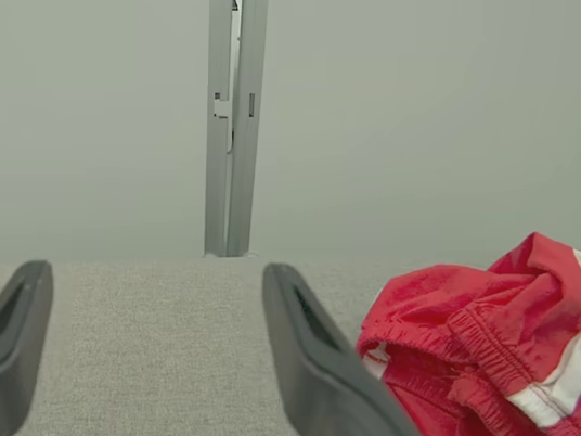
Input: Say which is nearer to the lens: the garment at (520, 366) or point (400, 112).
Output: The garment at (520, 366)
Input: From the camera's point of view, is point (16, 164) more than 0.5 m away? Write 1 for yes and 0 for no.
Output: 1
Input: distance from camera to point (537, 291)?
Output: 0.319 m
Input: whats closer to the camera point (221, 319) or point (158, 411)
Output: Point (158, 411)
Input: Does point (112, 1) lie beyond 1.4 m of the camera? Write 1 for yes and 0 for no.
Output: 0
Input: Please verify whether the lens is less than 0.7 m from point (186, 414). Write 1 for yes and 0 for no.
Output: 1
